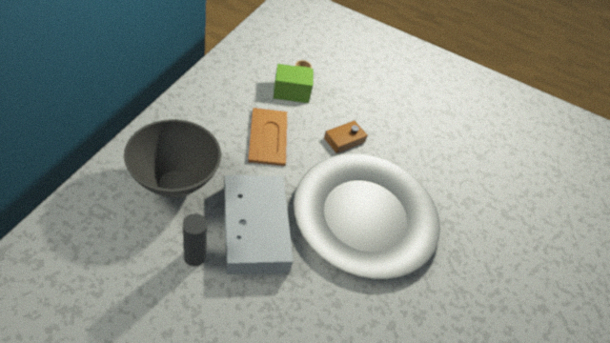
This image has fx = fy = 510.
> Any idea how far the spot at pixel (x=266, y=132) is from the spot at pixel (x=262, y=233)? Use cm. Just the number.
22.5
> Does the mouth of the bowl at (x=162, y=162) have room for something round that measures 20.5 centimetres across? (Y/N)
N
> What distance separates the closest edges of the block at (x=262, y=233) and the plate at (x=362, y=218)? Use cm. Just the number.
1.4
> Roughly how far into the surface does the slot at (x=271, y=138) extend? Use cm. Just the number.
0.3
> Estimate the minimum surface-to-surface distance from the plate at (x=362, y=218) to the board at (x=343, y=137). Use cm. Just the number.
1.5
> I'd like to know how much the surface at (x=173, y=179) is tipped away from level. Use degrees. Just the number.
0
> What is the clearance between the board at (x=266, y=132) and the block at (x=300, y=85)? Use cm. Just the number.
3.6
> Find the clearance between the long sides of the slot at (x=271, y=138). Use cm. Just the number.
2.7
